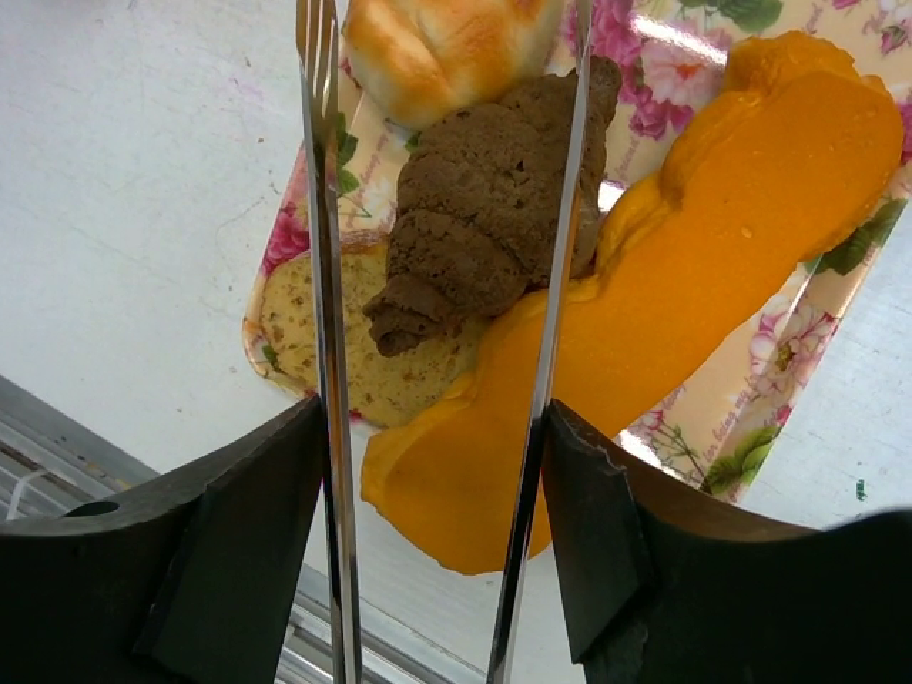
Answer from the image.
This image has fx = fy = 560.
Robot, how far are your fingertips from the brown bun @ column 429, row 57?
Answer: about 11.8 centimeters
